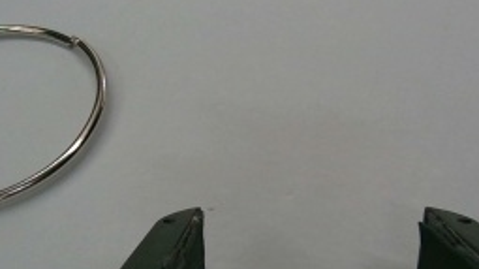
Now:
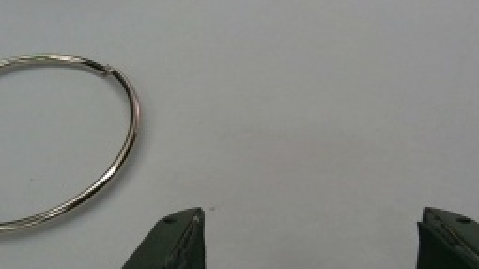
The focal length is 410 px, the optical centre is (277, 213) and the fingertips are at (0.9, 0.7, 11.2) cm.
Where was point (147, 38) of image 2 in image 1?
[116, 8]
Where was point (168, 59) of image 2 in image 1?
[137, 29]
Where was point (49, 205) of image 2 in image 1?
[12, 181]
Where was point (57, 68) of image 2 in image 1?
[20, 40]
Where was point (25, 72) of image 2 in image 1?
out of view
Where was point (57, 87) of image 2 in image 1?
[19, 60]
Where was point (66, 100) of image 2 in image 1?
[30, 73]
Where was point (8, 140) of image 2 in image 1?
out of view
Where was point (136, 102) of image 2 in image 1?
[102, 74]
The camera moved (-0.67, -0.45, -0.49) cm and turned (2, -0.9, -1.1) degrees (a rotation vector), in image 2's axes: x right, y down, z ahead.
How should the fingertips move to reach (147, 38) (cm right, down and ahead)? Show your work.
Same point in image 1: (116, 8)
Lens distortion: small, but the shift is too small to rely on once the turn is undone
Depth by eye ≈ 18.5 cm
Right of the camera = (x - centre x) × depth / focal length = (147 - 277) × 18.5 / 410 = -5.9 cm
Down from the camera = (y - centre y) × depth / focal length = (38 - 213) × 18.5 / 410 = -7.9 cm
Offset = (right, down, depth) - fingertips = (-5.9, -7.9, 18.5) - (0.9, 0.7, 11.2) = (-6.8, -8.6, 7.3) cm
Between the fingers? no
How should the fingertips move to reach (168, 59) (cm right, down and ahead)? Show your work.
Same point in image 1: (137, 29)
Lens distortion: small
Without the rotation = (137, 29) rotated by (-2, 0.9, 1.1) degrees = (150, 44)
Parallax in x = 150 - 168 = -18 px
Pixels from centre = 150 - 277 = -127 px
Depth = (focal length × move right - pixels from centre × move ahead) / parallax = (410 × (-0.67) - (-127) × (-0.49)) / (-18) = (-274.7 - 62.23) / (-18) = -336.93 / (-18) = 18.7 cm
Right of the camera = (x - centre x) × depth / focal length = (168 - 277) × 18.7 / 410 = -5.0 cm
Down from the camera = (y - centre y) × depth / focal length = (59 - 213) × 18.7 / 410 = -7.0 cm
Offset = (right, down, depth) - fingertips = (-5.0, -7.0, 18.7) - (0.9, 0.7, 11.2) = (-5.9, -7.7, 7.5) cm
Between the fingers? no
